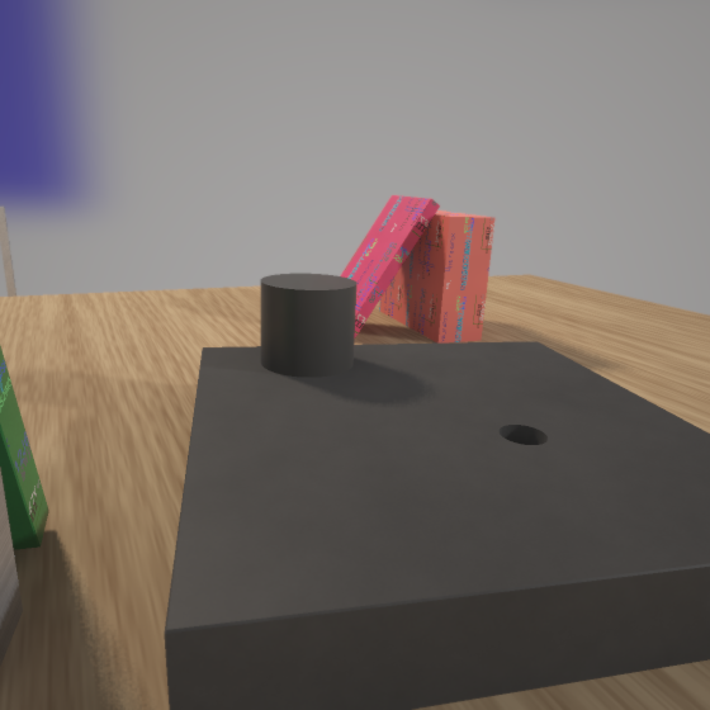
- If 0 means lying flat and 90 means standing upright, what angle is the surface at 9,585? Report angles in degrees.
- approx. 90°
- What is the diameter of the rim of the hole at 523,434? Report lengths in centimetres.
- approx. 2.0 centimetres
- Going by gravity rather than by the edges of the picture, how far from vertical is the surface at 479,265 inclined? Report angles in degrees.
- approx. 0°
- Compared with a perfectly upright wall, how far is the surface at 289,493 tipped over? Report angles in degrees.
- approx. 90°
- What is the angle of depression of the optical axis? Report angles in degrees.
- approx. 17°
